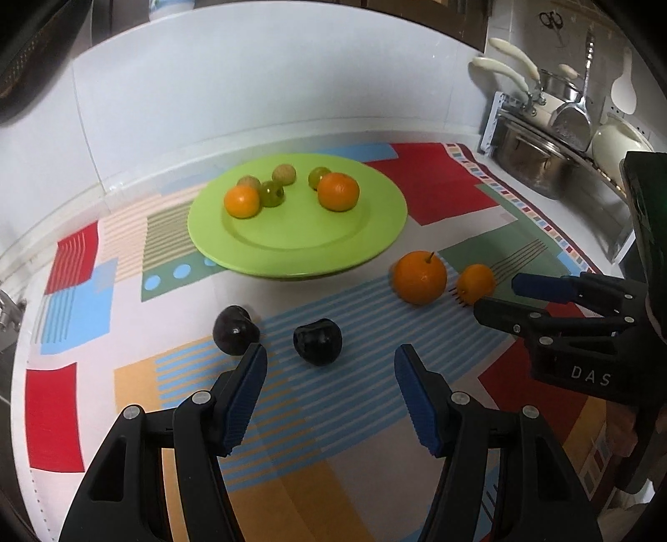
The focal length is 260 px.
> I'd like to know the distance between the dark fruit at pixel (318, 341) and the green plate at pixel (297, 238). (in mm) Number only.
110
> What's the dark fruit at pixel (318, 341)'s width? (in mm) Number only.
27
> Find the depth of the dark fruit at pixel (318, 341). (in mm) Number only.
139
